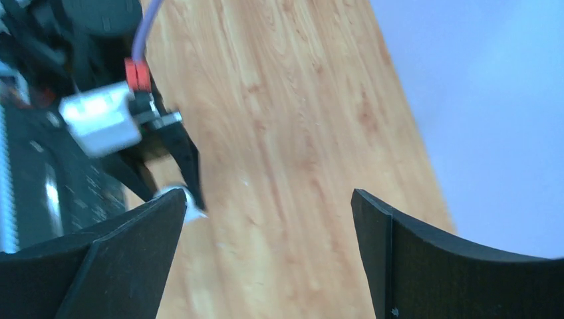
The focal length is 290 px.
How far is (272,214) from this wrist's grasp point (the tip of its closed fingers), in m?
0.430

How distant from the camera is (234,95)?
2.009 ft

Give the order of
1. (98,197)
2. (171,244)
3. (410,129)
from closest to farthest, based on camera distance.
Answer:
(171,244) < (98,197) < (410,129)

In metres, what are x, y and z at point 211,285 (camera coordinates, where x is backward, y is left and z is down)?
(-0.499, 0.118, 0.223)

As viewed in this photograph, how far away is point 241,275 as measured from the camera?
51.9 centimetres

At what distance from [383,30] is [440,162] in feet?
1.316

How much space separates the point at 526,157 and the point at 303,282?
1.620 ft

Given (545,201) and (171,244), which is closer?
(171,244)

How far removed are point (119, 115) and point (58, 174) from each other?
1.197 feet

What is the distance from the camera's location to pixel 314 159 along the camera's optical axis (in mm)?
633

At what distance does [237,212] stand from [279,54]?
38.3 cm

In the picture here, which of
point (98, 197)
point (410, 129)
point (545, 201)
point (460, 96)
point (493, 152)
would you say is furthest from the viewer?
point (410, 129)

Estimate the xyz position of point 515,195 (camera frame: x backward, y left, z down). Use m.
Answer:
(-0.576, -0.480, 0.077)

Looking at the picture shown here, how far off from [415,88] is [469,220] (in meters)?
0.352

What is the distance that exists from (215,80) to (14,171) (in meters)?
0.374

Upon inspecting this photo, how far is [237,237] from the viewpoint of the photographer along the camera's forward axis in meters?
0.535

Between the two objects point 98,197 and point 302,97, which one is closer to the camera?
point 98,197

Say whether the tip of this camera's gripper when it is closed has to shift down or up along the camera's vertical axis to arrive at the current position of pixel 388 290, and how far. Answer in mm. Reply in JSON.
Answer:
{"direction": "down", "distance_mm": 27}

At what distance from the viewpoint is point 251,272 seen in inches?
20.73

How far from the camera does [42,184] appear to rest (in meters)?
0.455

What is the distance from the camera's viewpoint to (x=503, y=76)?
0.559m

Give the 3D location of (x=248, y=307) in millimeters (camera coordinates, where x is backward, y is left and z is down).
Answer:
(-509, 55, 267)

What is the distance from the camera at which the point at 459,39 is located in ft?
2.040

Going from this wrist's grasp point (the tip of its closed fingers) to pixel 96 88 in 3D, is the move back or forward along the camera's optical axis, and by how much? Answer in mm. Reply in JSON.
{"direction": "forward", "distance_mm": 114}

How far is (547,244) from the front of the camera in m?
0.542

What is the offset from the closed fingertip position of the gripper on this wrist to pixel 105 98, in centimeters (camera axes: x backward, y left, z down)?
(-6.7, 12.6, -6.5)

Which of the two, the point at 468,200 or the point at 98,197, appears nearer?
the point at 98,197
